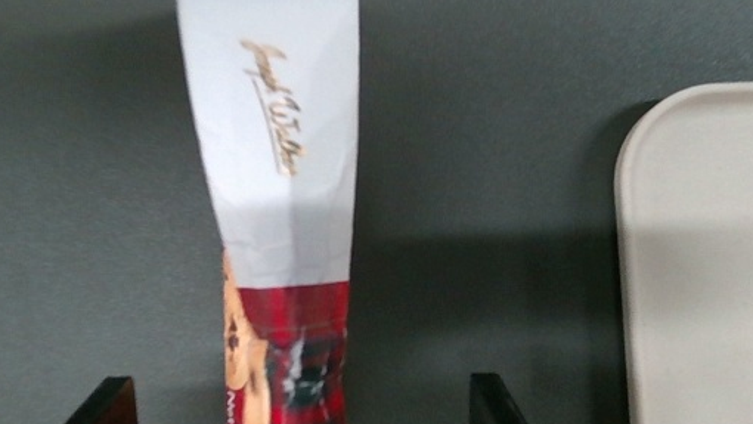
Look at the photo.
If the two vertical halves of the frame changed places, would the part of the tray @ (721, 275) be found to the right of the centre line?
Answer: No.
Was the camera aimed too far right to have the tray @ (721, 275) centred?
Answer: No.
